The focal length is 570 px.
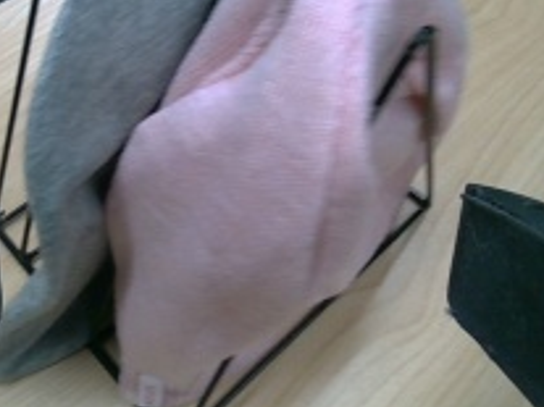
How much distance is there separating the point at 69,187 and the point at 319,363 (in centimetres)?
16.3

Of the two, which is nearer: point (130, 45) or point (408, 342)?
point (130, 45)

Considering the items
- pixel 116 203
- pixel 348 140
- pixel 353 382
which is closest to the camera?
pixel 348 140

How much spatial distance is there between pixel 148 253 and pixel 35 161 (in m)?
0.048

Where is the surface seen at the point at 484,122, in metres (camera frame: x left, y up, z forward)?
(-0.129, 0.051, 0.382)

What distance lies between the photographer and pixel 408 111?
173mm

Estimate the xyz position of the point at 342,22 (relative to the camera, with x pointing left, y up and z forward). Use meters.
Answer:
(-0.015, 0.041, 0.133)

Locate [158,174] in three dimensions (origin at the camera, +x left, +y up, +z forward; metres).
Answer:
(0.034, 0.009, 0.166)

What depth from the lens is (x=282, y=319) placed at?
17.0 centimetres

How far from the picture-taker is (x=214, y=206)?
0.505ft

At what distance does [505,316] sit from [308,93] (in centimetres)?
6.4

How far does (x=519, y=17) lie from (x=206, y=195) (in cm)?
37.2

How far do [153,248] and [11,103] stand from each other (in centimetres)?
23.7

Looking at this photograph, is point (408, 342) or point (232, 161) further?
point (408, 342)

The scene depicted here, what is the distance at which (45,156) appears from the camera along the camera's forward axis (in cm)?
15.8

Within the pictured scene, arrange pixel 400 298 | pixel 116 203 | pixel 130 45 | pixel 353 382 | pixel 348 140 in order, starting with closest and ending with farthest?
pixel 348 140, pixel 130 45, pixel 116 203, pixel 353 382, pixel 400 298

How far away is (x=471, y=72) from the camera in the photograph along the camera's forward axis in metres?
0.407

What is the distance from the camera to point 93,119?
165 mm

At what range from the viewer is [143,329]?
19.8cm

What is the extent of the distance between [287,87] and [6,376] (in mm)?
207

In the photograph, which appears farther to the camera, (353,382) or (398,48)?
(353,382)

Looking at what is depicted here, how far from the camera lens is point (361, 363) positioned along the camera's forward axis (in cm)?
28.6

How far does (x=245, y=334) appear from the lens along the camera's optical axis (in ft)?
0.587
